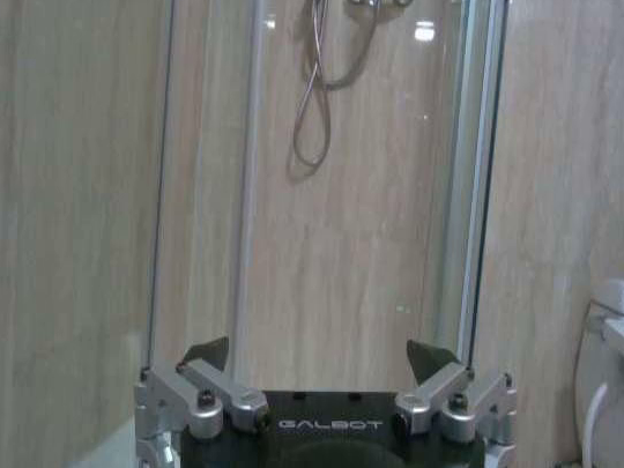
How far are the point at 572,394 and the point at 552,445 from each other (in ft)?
0.41

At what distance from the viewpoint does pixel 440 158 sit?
1155mm

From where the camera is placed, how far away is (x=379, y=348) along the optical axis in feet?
3.88

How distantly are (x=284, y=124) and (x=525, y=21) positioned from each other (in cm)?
75.1

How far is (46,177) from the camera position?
0.48 meters

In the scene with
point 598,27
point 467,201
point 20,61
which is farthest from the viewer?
point 598,27

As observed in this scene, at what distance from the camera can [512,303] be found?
1131 millimetres

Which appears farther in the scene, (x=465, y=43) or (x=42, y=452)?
(x=465, y=43)

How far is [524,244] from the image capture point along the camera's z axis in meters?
1.13

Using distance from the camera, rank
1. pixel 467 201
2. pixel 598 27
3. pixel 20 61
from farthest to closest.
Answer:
pixel 598 27, pixel 467 201, pixel 20 61

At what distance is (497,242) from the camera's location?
1.14m

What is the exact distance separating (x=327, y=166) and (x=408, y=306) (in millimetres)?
410

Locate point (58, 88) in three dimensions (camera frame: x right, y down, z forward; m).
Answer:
(-0.329, -0.142, 0.475)

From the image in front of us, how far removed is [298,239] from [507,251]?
62.7 centimetres

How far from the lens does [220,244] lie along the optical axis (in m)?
1.25

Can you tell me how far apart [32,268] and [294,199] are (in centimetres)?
79.9

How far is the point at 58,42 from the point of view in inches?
18.51

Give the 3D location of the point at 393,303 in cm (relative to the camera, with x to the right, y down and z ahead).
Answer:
(25.1, 15.9, 117.6)

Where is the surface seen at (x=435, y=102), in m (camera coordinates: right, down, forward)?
(0.375, -0.303, 1.157)

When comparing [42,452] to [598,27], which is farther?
[598,27]

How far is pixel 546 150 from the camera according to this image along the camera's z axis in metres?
1.12

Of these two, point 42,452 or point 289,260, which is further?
point 289,260

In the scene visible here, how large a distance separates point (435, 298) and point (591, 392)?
409 mm
